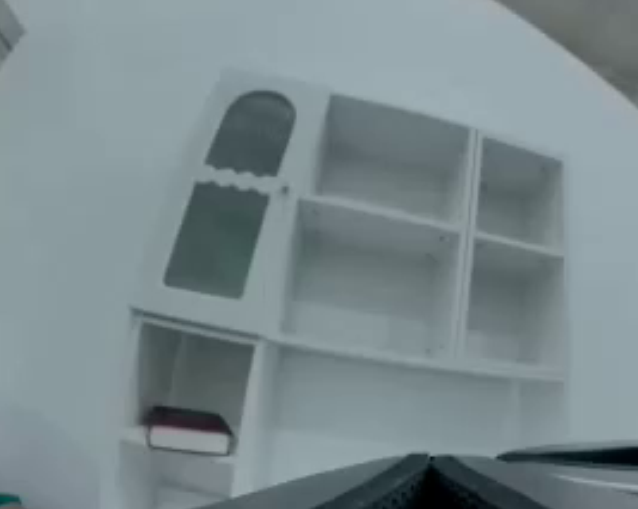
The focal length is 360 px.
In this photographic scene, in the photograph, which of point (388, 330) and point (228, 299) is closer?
point (228, 299)

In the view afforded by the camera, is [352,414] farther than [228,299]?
Yes

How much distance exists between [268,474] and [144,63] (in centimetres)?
146.5

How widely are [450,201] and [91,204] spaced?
111.0cm

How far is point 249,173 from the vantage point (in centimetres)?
84.4

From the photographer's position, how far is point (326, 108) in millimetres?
897

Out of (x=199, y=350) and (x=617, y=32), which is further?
(x=617, y=32)

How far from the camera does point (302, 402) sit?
917 mm

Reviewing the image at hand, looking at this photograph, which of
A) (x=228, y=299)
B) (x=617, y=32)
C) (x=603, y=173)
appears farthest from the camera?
(x=617, y=32)

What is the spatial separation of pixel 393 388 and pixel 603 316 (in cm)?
74.3

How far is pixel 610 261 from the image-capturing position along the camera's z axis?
0.981 metres

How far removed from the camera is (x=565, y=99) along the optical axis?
1.209 m

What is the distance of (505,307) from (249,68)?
3.901 feet

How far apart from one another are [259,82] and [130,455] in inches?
36.99

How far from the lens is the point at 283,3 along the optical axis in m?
1.383

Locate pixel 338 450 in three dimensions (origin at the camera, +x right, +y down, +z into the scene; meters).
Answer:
(0.031, 0.508, 0.871)

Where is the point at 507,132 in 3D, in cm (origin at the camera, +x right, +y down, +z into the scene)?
(65.7, -45.6, 114.8)

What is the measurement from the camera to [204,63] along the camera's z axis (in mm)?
1291

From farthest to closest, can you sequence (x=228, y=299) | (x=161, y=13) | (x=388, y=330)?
(x=161, y=13) → (x=388, y=330) → (x=228, y=299)

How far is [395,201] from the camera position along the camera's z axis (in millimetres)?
1064

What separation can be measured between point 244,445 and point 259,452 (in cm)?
13.0

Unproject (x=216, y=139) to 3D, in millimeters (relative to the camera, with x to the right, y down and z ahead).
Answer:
(-252, -274, 879)

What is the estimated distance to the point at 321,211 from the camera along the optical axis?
0.874m
